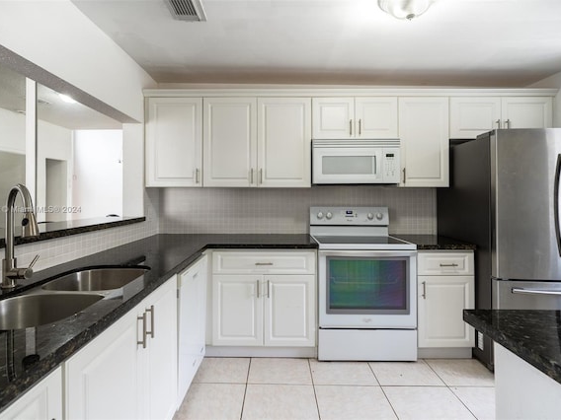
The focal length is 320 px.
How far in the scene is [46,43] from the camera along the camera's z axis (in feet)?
5.19

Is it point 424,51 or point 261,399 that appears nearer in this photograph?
point 261,399

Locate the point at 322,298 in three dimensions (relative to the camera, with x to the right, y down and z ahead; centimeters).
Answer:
(32, 67, 247)

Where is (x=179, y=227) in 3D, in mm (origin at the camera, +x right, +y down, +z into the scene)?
(-985, 168, 3119)

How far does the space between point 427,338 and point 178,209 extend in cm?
242

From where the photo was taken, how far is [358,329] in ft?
8.12

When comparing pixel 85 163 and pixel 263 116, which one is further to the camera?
pixel 85 163

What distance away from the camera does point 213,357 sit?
2.55 meters

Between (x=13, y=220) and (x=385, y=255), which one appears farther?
(x=385, y=255)

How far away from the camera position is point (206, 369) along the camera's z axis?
236 centimetres

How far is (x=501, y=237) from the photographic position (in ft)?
7.41

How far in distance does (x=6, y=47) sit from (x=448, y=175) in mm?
3019

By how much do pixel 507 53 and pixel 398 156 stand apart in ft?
3.48

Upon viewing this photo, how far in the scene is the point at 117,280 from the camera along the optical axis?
1696mm

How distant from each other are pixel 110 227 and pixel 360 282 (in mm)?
1855

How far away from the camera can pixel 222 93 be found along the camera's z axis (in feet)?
9.07

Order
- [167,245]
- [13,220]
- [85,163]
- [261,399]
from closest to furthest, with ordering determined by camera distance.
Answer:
[13,220]
[261,399]
[167,245]
[85,163]

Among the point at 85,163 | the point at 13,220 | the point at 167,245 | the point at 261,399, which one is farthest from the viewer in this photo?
the point at 85,163

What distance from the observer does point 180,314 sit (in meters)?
1.77

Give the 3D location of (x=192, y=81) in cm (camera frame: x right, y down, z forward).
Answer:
(-82, -120, 299)

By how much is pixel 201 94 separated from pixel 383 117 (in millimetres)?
1568

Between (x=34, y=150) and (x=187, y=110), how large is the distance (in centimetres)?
123

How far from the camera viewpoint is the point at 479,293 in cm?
249
